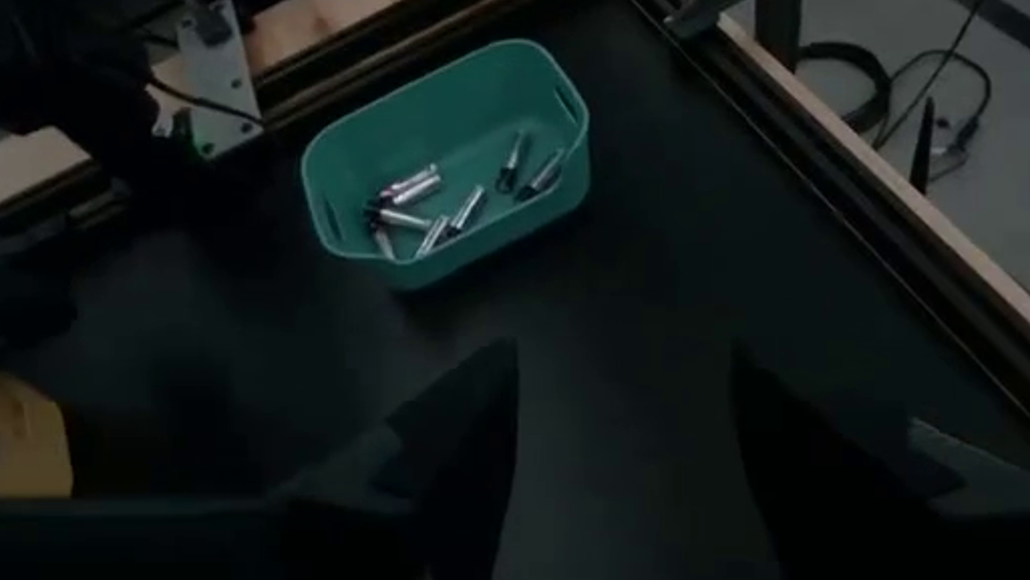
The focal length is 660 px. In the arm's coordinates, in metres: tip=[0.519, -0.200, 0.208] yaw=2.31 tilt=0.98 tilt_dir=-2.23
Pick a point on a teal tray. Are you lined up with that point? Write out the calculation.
Teal tray: at (447, 119)
Going straight down, the gripper lands at: (703, 563)
Gap right in the picture: about -0.123 m
Gap up in the picture: about 0.250 m
Picture right, in the arm's axes = (cos(yaw), sin(yaw)) = (cos(2.31), sin(2.31)) = (-0.674, 0.739)
Picture up, in the arm's axes = (-sin(yaw), cos(yaw)) = (-0.739, -0.674)
Move = gap right * picture right + gap up * picture up = -0.123 * (-0.674, 0.739) + 0.250 * (-0.739, -0.674) = (-0.102, -0.259) m
New position = tip + move = (0.519, -0.200) + (-0.102, -0.259) = (0.417, -0.459) m
Length of the move = sqrt((-0.102)^2 + (-0.259)^2) = 0.278 m
Lined up (within 0.02 m)? 0.278 >= 0.02, so no
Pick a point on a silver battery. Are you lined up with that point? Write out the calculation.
Silver battery: at (439, 224)
Going straight down, the gripper lands at: (703, 563)
Gap right in the picture: about -0.129 m
Gap up in the picture: about 0.184 m
Picture right, in the arm's axes = (cos(yaw), sin(yaw)) = (cos(2.31), sin(2.31)) = (-0.674, 0.739)
Picture up, in the arm's axes = (-sin(yaw), cos(yaw)) = (-0.739, -0.674)
Move = gap right * picture right + gap up * picture up = -0.129 * (-0.674, 0.739) + 0.184 * (-0.739, -0.674) = (-0.049, -0.219) m
New position = tip + move = (0.519, -0.200) + (-0.049, -0.219) = (0.470, -0.419) m
Length of the move = sqrt((-0.049)^2 + (-0.219)^2) = 0.224 m
Lined up (within 0.02 m)? 0.224 >= 0.02, so no
